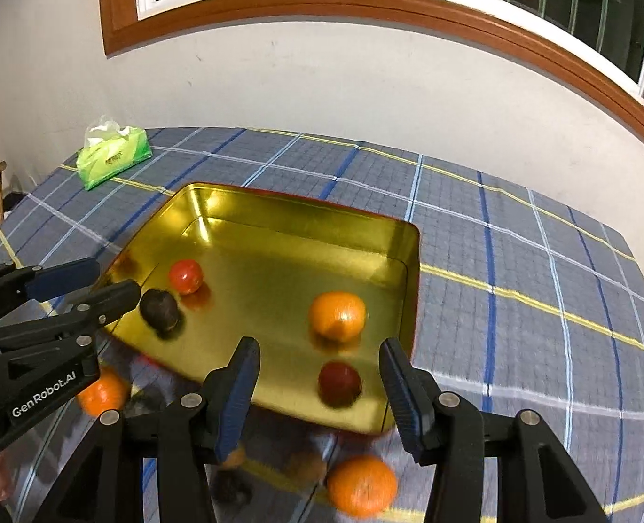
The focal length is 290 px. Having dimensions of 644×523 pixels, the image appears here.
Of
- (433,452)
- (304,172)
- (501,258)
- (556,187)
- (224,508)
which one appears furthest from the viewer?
(556,187)

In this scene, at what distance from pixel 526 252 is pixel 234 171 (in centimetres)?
40.4

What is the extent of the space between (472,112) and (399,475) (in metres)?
0.584

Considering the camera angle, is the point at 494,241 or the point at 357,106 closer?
the point at 494,241

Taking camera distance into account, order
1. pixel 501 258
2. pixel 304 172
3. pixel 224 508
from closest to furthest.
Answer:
pixel 224 508 → pixel 501 258 → pixel 304 172

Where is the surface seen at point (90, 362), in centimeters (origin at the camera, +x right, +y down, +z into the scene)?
(-8.7, 3.7, 7.8)

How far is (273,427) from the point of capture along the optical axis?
0.168 meters

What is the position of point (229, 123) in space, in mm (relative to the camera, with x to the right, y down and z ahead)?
(-225, -338, 625)

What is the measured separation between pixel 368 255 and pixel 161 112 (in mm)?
735

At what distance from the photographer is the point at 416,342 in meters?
0.217

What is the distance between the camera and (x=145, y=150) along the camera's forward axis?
1.319ft

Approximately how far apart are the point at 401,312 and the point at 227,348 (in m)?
0.144

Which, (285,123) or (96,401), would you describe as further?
(285,123)

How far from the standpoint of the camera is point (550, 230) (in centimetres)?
33.7

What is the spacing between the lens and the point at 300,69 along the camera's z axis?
497 millimetres

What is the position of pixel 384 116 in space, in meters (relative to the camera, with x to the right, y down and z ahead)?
(0.126, -0.293, 0.524)

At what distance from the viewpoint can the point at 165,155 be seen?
1.379ft

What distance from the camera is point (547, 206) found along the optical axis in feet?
1.253

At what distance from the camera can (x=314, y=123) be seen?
57.6 cm

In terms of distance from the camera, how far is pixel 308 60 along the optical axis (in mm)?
479

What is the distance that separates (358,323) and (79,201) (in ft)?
1.520

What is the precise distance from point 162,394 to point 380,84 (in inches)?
23.04
